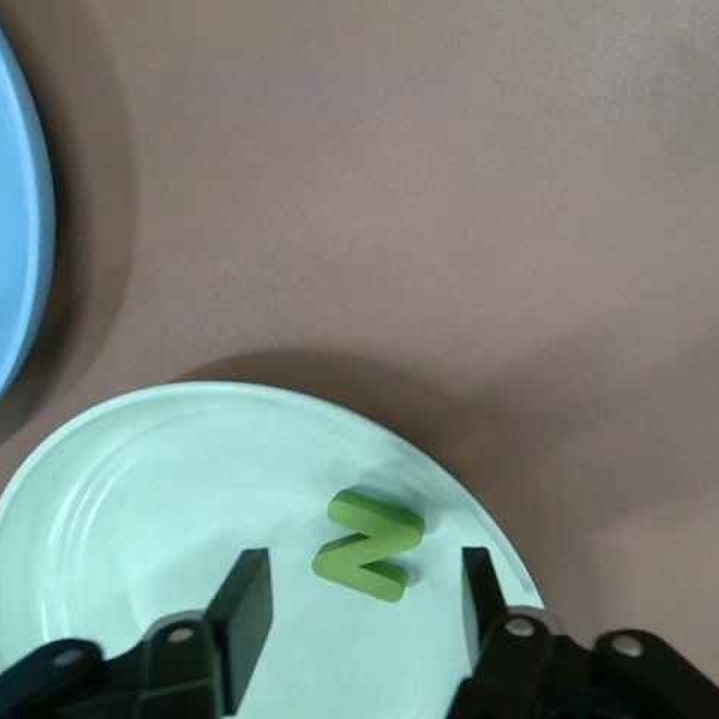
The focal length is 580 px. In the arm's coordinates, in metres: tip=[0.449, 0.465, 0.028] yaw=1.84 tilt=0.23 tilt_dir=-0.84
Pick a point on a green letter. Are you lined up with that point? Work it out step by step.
Green letter: at (367, 544)
Going straight down, the gripper lands at: (384, 530)
Gap right in the image ≈ -0.006 m
Gap up in the image ≈ -0.006 m
Image right, in the arm's axes = (cos(yaw), sin(yaw)) = (cos(1.84), sin(1.84)) = (-0.266, 0.964)
Image up, in the arm's axes = (-sin(yaw), cos(yaw)) = (-0.964, -0.266)
Move = gap right × image right + gap up × image up = -0.006 × (-0.266, 0.964) + (-0.006) × (-0.964, -0.266) = (0.007, -0.004) m
Goal = tip + move = (0.449, 0.465) + (0.007, -0.004) = (0.456, 0.461) m
Length of the move = √(0.007² + (-0.004)²) = 0.008 m
Lined up (within 0.02 m)? 0.008 < 0.02, so yes
